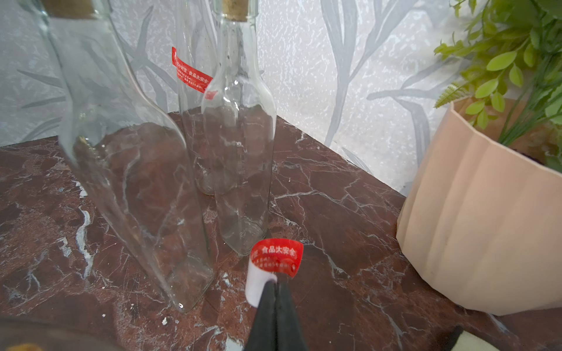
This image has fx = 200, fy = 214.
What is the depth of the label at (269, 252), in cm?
11.6
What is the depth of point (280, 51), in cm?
54.3
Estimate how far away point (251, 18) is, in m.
0.132
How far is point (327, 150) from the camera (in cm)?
48.0
